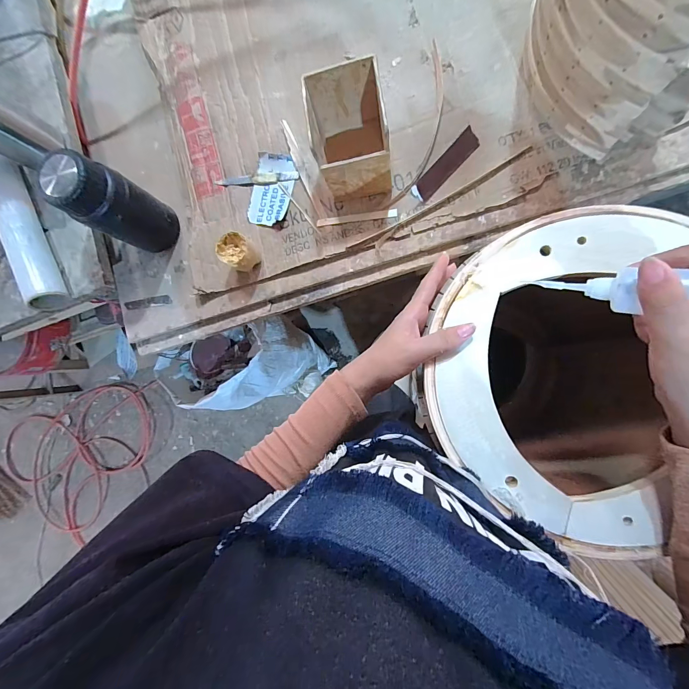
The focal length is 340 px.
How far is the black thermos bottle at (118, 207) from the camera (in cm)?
56.0
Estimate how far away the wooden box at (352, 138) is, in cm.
52.3
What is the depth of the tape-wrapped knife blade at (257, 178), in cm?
62.0
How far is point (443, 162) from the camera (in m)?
0.548
